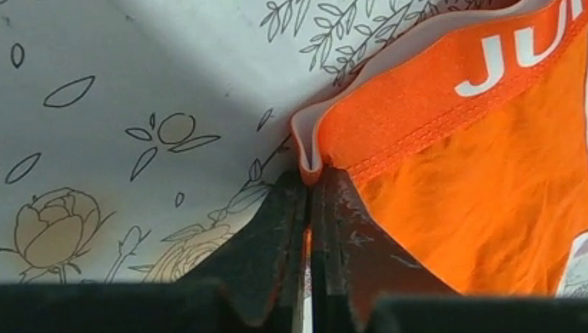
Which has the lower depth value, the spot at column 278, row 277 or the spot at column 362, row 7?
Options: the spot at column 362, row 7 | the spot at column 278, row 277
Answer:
the spot at column 278, row 277
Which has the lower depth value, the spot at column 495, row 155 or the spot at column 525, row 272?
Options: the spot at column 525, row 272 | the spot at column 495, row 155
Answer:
the spot at column 495, row 155
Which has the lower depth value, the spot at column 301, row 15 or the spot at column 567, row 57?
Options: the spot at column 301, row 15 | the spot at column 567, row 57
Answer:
the spot at column 301, row 15
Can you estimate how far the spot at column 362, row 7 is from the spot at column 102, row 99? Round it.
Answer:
2 in.
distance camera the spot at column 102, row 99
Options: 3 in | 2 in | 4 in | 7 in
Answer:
4 in
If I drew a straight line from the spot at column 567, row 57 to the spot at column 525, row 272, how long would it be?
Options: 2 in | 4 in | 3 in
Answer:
4 in
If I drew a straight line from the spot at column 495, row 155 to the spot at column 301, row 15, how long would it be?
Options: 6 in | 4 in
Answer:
4 in
